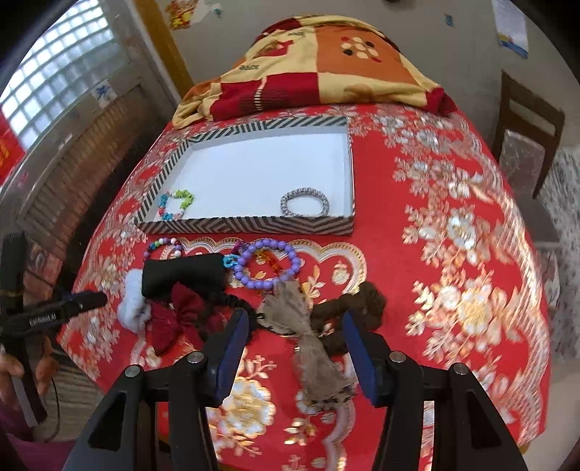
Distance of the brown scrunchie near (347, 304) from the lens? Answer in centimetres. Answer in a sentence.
Its depth is about 19 cm.
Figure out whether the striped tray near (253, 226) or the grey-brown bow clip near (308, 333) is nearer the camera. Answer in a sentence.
Pretty sure it's the grey-brown bow clip.
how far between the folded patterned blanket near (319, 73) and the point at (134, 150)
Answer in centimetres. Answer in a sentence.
I get 63 cm.
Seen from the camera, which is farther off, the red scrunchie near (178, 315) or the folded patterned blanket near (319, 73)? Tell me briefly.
The folded patterned blanket, I'd say.
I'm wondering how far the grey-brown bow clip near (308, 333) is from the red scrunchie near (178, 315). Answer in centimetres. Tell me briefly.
About 15 cm apart.
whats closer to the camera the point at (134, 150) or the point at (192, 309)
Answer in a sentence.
It's the point at (192, 309).
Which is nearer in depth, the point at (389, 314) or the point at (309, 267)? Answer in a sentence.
The point at (389, 314) is nearer the lens.
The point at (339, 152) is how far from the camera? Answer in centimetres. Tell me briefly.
About 32 cm from the camera.
